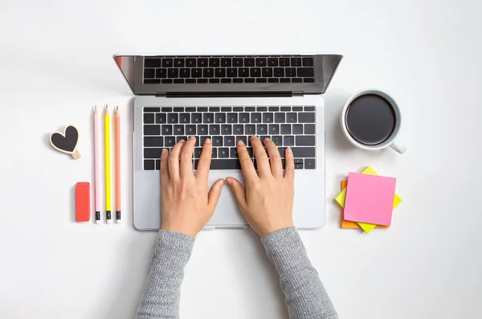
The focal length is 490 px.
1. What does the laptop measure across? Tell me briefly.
That'd be about 30.1 centimeters.
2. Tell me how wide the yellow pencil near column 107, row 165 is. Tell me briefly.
Roughly 0.7 centimeters.
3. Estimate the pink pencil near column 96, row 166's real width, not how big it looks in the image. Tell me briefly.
It measures about 0.8 centimeters.
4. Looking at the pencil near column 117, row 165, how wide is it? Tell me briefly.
My estimate is 0.7 centimeters.
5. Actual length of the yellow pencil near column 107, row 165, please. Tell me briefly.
Estimated 19.0 centimeters.
